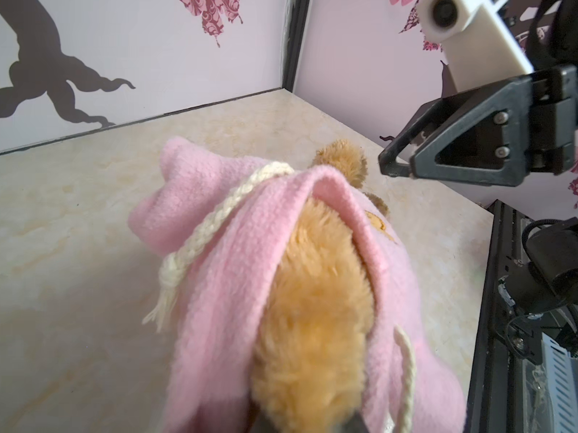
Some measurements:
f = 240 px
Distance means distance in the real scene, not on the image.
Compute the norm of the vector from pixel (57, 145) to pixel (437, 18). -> 57.2 cm
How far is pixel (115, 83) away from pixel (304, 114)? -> 44.7 cm
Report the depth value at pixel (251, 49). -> 69.6 cm
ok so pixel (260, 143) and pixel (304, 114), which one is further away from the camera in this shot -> Pixel (304, 114)
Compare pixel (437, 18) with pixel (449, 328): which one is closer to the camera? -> Pixel (437, 18)
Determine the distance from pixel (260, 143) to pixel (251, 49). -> 32.8 cm
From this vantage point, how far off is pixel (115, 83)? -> 50.0 cm
